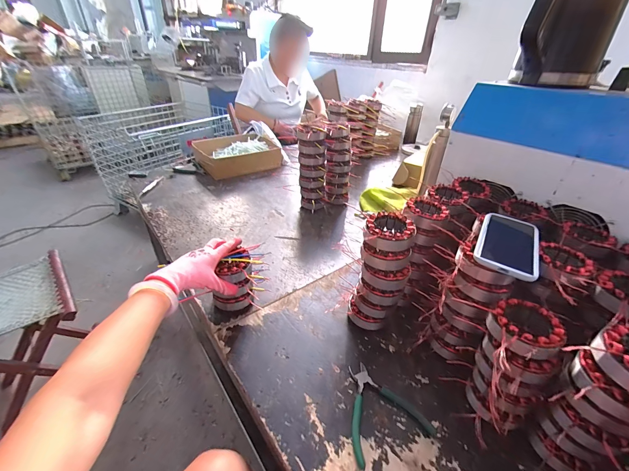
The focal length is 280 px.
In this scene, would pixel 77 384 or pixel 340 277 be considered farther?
pixel 340 277

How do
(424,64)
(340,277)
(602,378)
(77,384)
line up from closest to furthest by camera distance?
(77,384)
(602,378)
(340,277)
(424,64)

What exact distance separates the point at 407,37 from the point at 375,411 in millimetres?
2129

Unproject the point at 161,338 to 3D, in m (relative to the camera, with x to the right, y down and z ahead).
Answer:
(-0.638, 0.427, 1.175)

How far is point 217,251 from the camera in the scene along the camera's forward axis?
53.5cm

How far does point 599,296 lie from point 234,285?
1.914 feet

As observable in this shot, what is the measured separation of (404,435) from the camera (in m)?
0.427

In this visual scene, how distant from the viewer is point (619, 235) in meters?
0.530

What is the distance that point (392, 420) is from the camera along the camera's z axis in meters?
0.443

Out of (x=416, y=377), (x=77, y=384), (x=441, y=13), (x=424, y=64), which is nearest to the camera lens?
(x=77, y=384)

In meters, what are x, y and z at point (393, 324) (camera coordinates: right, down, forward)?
(0.165, 0.187, 0.592)

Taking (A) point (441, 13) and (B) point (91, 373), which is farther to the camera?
(A) point (441, 13)

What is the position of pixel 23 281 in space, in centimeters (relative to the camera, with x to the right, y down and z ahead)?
(-91.5, 14.4, 88.9)

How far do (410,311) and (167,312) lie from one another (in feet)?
1.583

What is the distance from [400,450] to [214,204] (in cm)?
83.4

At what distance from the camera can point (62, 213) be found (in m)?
2.068

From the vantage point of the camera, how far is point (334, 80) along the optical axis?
100.39 inches

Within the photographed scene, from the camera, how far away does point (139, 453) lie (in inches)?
32.98

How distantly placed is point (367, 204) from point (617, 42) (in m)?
1.136

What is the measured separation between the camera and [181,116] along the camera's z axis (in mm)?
2228

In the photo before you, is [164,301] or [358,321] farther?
[358,321]

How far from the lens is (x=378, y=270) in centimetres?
49.6

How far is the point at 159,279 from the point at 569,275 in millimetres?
604
